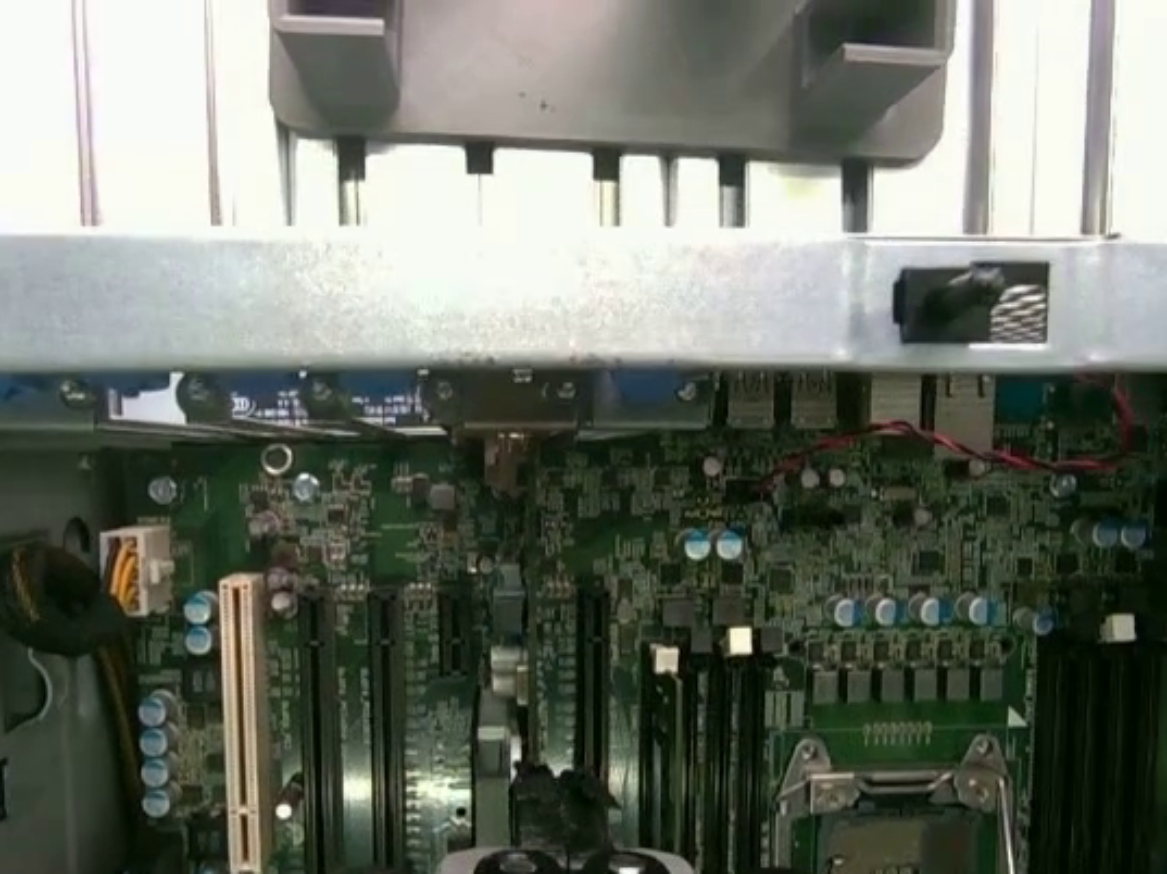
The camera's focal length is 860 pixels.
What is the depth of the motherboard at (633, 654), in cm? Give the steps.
Physical size ≈ 27.5 cm
Endpoints: (137, 641), (1039, 665)
Size in pixels = sqrt((1039 - 137)^2 + (665 - 641)^2) = 902 px
Distance = focal length * physical size / size in pixels = 860 * 27.5 / 902 = 26.2 cm
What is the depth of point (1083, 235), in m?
0.27
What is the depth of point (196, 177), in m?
0.26
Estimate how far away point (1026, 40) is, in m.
0.27
